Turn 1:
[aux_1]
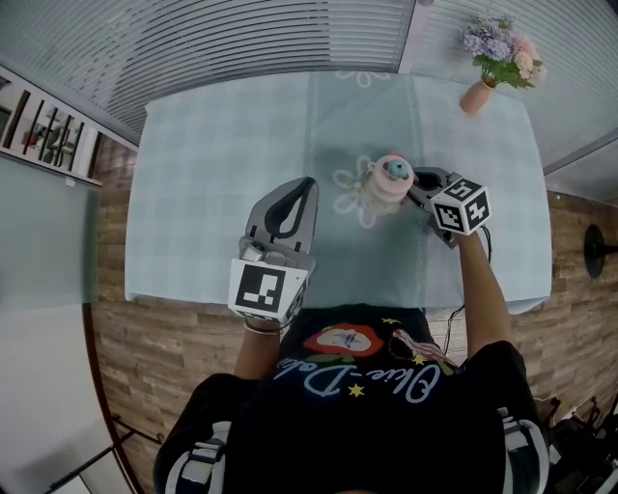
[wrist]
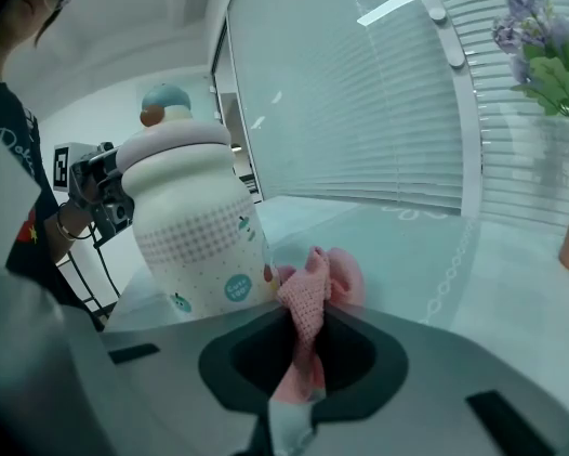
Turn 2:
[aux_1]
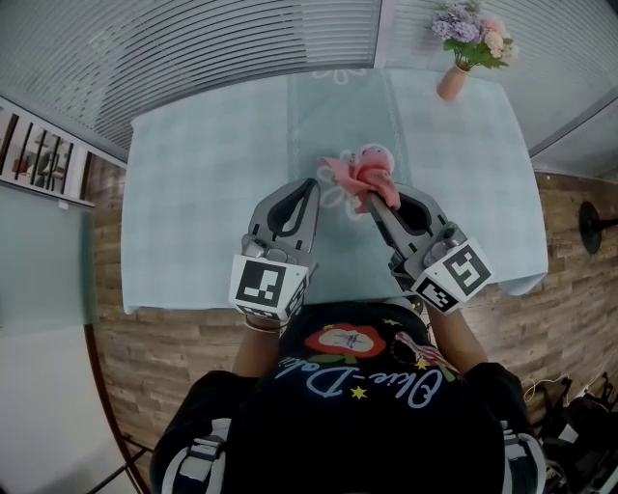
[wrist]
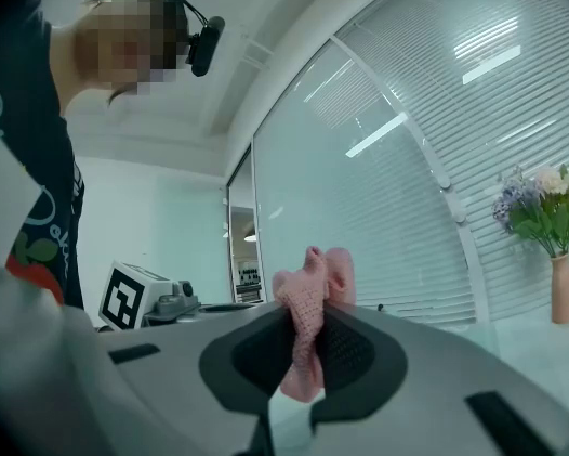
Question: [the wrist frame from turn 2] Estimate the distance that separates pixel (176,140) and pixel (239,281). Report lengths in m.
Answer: 2.228m

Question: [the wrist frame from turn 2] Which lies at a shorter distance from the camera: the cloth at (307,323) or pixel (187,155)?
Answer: the cloth at (307,323)

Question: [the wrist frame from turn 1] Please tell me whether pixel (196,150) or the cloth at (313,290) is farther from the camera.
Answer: the cloth at (313,290)

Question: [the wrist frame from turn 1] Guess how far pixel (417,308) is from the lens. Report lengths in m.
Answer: 0.110m

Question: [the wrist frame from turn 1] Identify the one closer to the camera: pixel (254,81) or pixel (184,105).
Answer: pixel (184,105)

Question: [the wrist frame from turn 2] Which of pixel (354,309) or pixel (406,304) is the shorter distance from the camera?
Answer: pixel (354,309)

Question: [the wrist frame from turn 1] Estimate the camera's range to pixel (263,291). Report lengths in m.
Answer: 0.102m

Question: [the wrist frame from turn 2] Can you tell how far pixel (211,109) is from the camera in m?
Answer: 2.039m

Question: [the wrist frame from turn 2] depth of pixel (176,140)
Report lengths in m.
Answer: 2.084m

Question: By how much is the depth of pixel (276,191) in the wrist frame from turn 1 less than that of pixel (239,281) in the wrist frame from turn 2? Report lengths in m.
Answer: 1.134m

